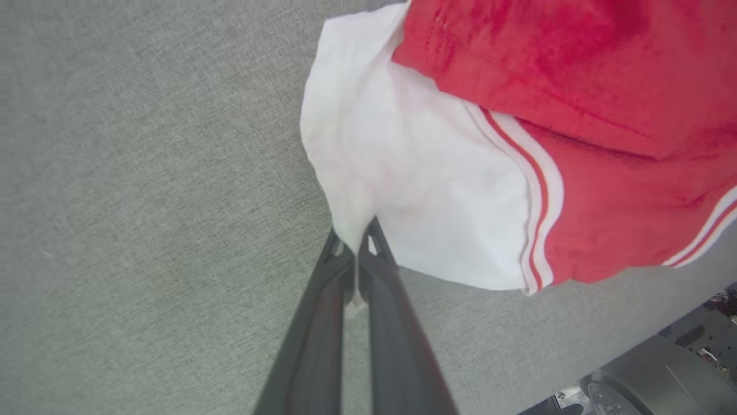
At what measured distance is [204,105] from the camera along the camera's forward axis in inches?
5.22

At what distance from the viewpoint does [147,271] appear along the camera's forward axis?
0.456 feet

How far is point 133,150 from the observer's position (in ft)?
0.438

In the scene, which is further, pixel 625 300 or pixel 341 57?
pixel 625 300

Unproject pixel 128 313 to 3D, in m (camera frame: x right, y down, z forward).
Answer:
(-0.125, 0.061, 0.141)

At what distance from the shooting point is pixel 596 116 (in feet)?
0.419

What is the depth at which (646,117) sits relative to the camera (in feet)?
0.412

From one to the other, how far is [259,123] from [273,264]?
0.069 m

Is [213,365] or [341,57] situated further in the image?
[213,365]

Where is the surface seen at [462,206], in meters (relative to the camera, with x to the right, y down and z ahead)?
(0.044, 0.004, 0.134)

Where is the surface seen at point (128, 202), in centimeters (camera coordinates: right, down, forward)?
(-11.9, 0.3, 13.6)

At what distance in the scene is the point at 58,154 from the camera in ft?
0.437

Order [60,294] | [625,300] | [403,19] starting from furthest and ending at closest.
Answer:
[625,300], [60,294], [403,19]

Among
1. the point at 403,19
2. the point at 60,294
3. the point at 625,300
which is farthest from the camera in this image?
the point at 625,300

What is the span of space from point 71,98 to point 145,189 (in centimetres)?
5.8

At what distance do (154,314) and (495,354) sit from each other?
0.612 feet

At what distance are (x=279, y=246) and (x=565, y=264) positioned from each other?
0.144 m

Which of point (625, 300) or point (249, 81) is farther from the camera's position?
point (625, 300)

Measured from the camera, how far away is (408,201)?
0.132 metres

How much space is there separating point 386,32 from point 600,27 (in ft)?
0.315

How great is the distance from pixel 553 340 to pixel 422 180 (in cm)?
12.7

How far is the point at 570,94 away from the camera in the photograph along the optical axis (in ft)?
0.419

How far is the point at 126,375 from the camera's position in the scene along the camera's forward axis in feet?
0.477
